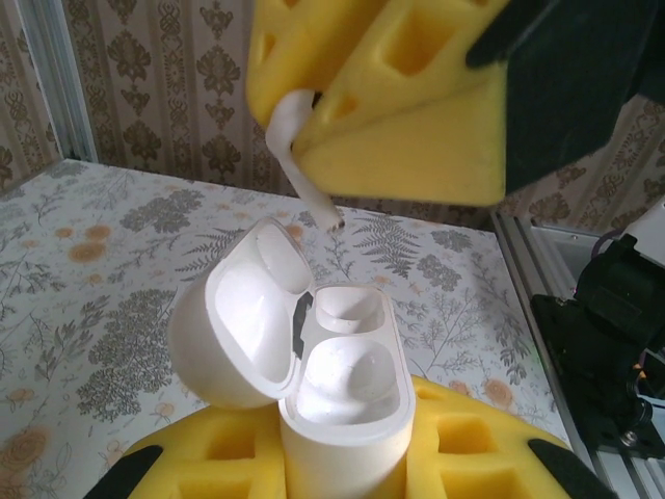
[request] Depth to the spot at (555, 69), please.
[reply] 6.0 centimeters
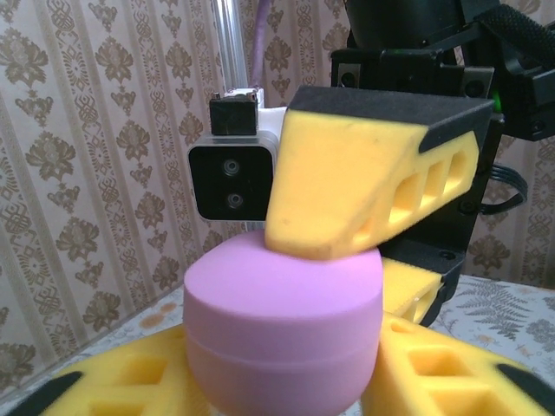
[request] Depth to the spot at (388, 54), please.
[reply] 12.2 centimeters
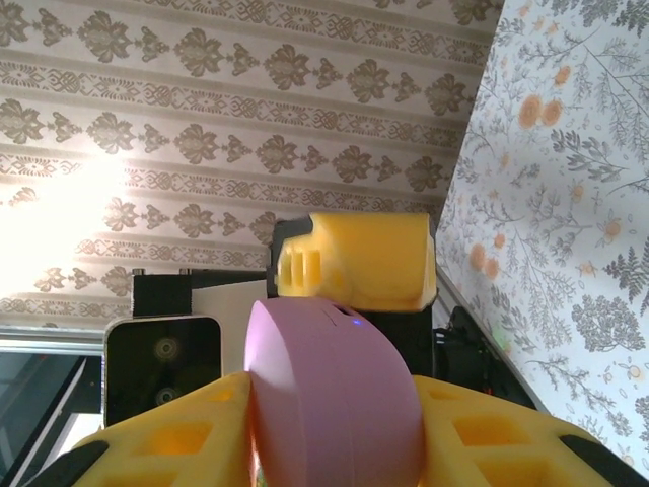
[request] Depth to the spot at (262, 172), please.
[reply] 70.0 centimeters
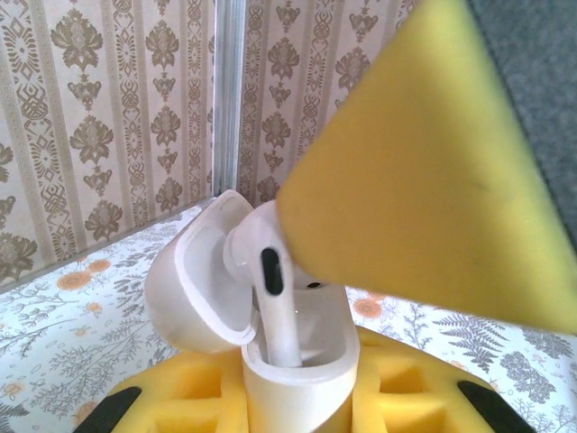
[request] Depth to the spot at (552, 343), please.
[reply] 47.9 centimeters
